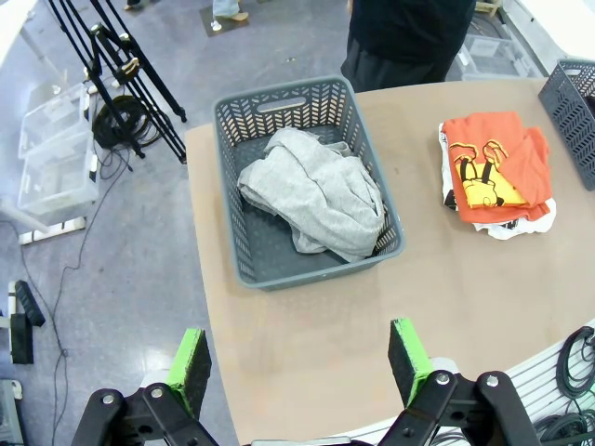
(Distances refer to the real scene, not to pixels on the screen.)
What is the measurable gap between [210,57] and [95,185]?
1.017 meters

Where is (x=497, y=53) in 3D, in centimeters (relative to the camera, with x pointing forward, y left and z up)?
(179.1, -138.9, 116.7)

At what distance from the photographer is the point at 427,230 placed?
551 mm

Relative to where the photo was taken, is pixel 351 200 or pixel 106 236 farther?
pixel 106 236

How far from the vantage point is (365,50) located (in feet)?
2.712

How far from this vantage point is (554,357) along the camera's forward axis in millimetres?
497

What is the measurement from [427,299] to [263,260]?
10.94 inches

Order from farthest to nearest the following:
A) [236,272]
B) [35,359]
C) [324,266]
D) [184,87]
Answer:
[184,87] > [35,359] > [324,266] > [236,272]

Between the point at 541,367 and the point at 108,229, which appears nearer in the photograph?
the point at 541,367

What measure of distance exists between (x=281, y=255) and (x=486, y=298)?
36.6 cm

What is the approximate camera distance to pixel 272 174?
1.590 feet

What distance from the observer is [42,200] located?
1.428m

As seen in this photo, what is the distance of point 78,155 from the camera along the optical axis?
5.280 feet

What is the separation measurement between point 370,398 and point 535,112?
0.725m

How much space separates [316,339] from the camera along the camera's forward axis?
0.504 m

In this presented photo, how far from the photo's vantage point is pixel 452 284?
20.47 inches

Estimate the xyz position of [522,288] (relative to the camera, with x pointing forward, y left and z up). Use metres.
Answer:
(0.510, -0.419, -0.119)

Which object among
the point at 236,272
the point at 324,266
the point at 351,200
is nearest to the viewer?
the point at 236,272

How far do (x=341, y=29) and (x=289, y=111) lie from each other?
1.701 metres

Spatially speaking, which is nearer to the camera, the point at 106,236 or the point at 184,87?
the point at 106,236

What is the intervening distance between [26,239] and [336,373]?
186.7cm

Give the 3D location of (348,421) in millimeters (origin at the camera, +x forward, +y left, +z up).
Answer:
(460, -84, -310)

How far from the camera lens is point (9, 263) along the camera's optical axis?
4.790 feet
